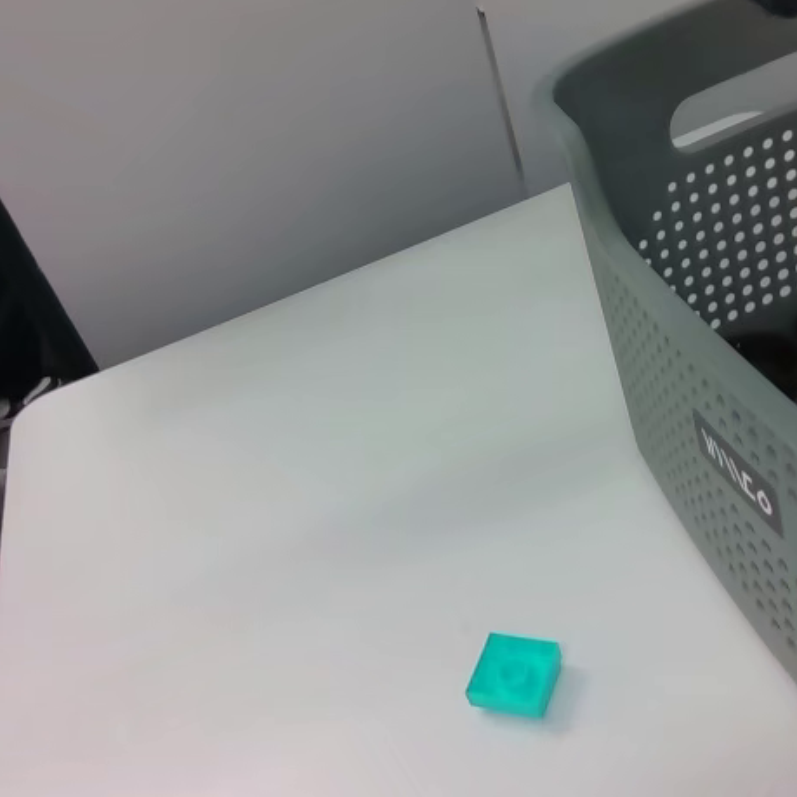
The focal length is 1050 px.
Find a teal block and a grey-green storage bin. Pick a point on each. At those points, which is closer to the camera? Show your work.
Teal block: at (516, 674), depth ≈ 42.8 cm
Grey-green storage bin: at (716, 240), depth ≈ 51.0 cm
Comparison: 42.8 < 51.0
Answer: teal block
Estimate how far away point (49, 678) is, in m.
0.517
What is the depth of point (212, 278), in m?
0.851
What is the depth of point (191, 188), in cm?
80.7
